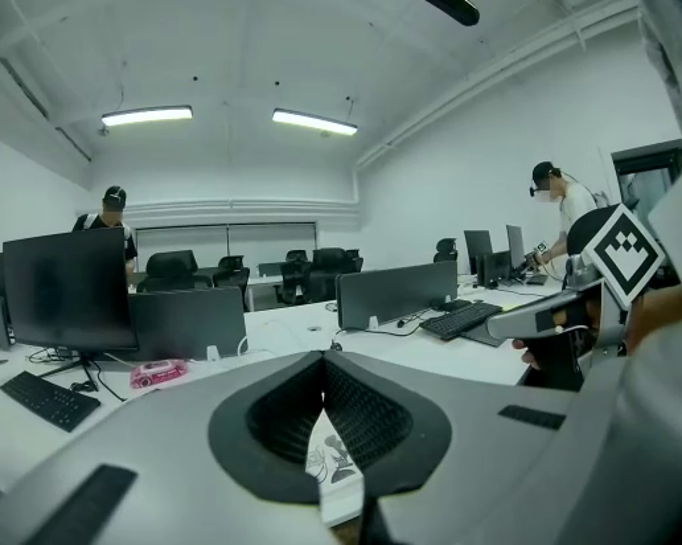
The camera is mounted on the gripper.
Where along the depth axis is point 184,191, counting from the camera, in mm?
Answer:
2466 millimetres.
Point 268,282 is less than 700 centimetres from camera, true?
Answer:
yep
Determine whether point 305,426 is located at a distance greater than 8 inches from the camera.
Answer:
nope
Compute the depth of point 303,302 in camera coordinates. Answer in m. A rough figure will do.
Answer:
It's 2.95 metres away.
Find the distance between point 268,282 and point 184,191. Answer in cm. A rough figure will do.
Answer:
Somewhere around 204 centimetres.
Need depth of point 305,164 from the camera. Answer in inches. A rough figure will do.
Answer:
132 inches from the camera.
